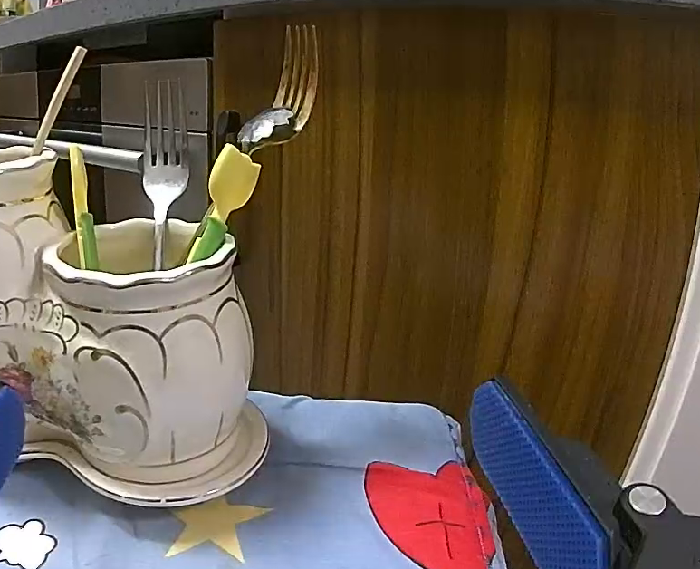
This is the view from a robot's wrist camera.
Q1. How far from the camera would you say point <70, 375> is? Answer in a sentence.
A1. The scene depth at point <70, 375> is 7.5 inches.

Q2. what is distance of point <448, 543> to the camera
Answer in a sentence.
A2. Point <448, 543> is at a depth of 9.0 inches.

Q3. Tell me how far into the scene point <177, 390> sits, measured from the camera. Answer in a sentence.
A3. The z-distance from the camera to point <177, 390> is 7.8 inches.

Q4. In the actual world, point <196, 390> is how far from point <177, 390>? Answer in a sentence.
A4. The actual distance between point <196, 390> and point <177, 390> is close to 0.3 inches.

